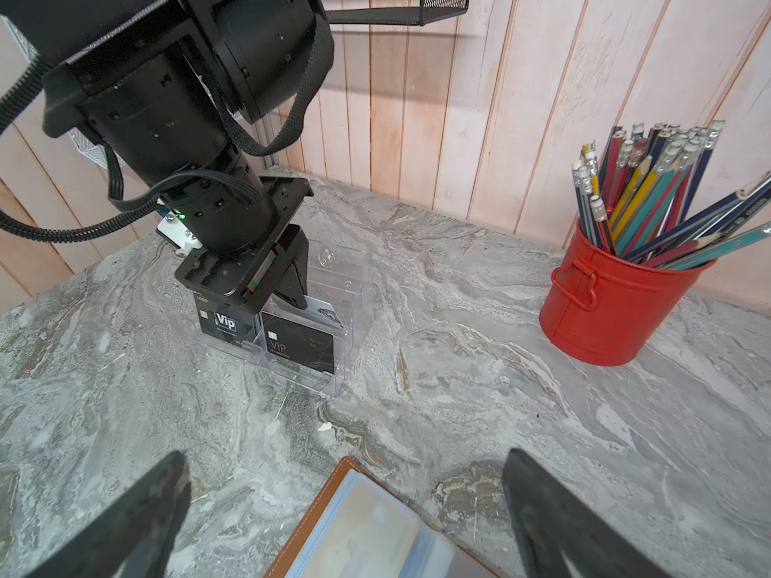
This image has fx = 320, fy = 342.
If a level laser beam moves downward across the image from its top, which of the top sleeve located at (374, 530) or the black Vip card located at (299, 345) does it cross first?
Answer: the black Vip card
Plotting raw top-origin pixel (x, y) centers on a standard y-up chart, which point sits nearer the chart's bottom, the top sleeve located at (374, 530) or the black Vip card located at (299, 345)?
Answer: the black Vip card
Which direction, right or left, in the camera's frame, would you tell someone to slide the black Vip card located at (299, 345) so it sits level with the gripper side to side?
Answer: right
If this photo were flipped vertically, would the black Vip card located at (299, 345) appear on the left or right side of the gripper?
Answer: left
